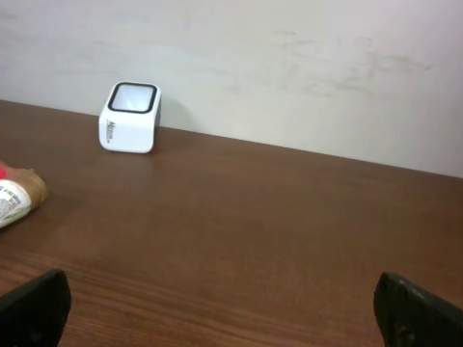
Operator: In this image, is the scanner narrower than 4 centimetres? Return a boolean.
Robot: false
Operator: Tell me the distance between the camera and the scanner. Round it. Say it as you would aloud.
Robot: fifty-one centimetres
